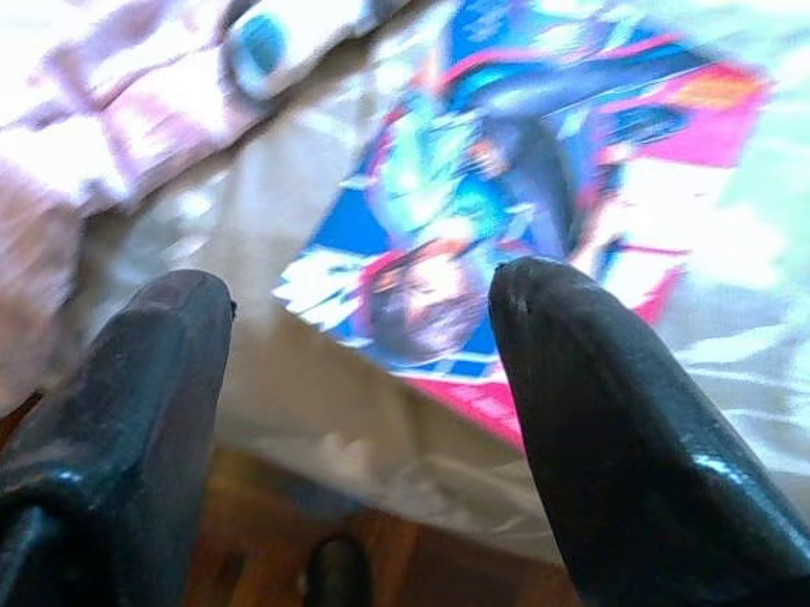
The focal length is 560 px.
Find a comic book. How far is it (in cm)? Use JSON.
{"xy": [576, 140], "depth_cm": 25.5}
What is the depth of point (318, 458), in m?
0.295
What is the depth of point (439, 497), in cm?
28.5
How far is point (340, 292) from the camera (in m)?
0.241
